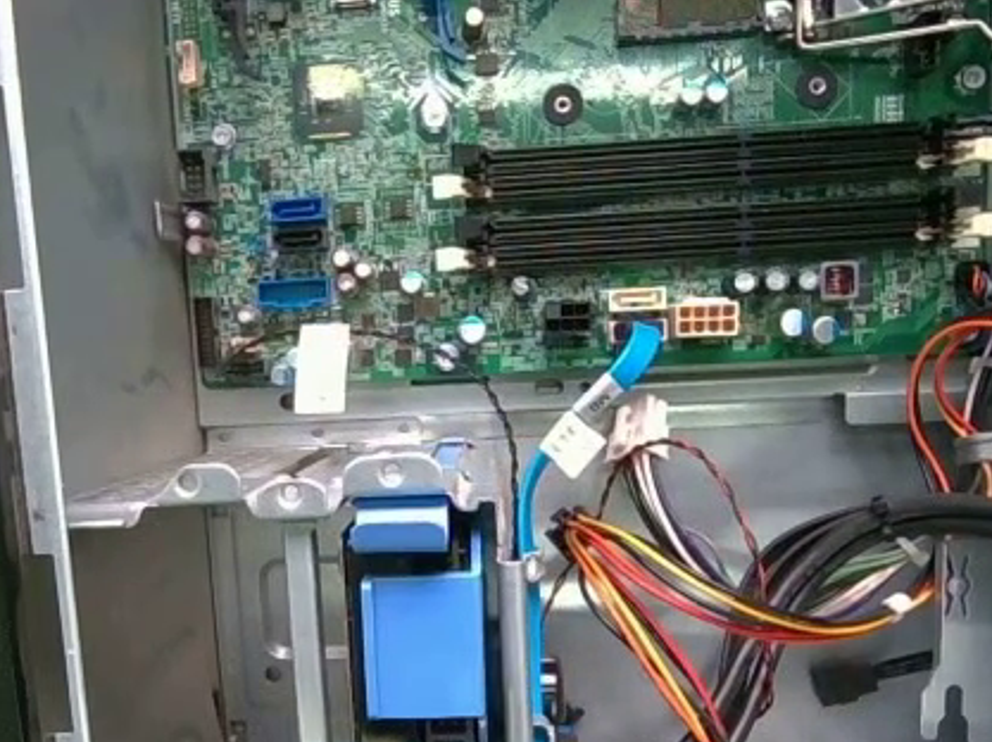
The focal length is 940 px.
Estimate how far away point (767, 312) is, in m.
0.289
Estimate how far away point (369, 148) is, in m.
0.292
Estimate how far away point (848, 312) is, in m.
0.288
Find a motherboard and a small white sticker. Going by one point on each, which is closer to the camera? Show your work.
Motherboard: at (484, 141), depth ~ 28.9 cm
Small white sticker: at (324, 343), depth ~ 24.6 cm
Compare the depths: 24.6 < 28.9
Closer: small white sticker
